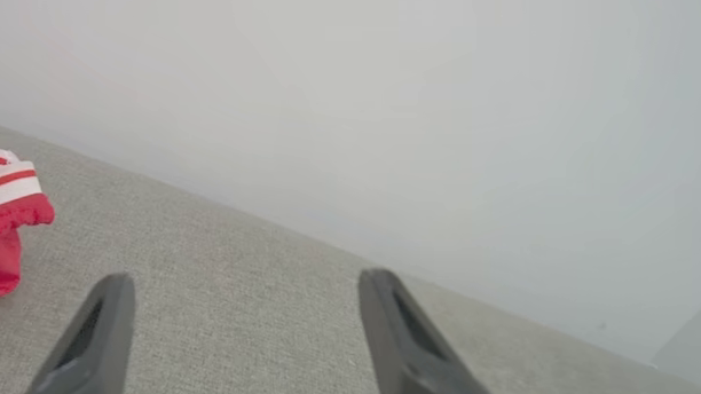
The depth of point column 46, row 175 is 35.3 centimetres.
Seen from the camera, point column 430, row 371 lies at a depth of 7.8 centimetres.
The depth of point column 233, row 393 is 26.8 centimetres.
The distance from the camera to point column 139, row 383 is 24.9 centimetres.
